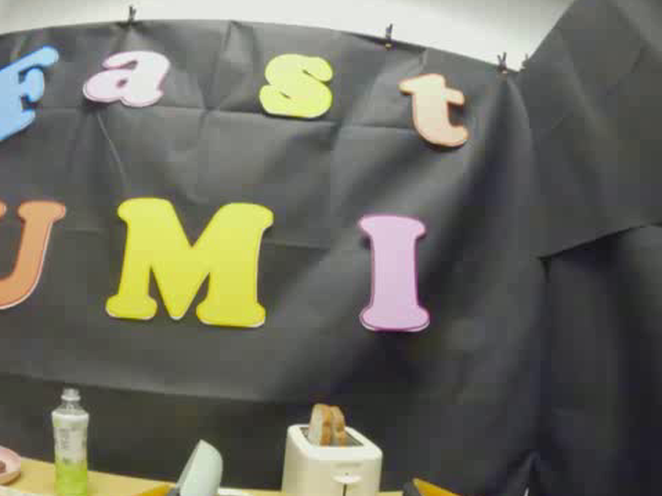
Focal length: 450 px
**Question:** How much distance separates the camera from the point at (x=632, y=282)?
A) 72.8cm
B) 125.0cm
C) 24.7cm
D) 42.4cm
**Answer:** A

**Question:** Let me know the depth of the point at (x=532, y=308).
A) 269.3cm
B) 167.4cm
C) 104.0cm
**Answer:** C

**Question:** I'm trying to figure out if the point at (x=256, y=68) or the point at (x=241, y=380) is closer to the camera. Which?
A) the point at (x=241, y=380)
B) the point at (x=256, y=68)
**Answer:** A

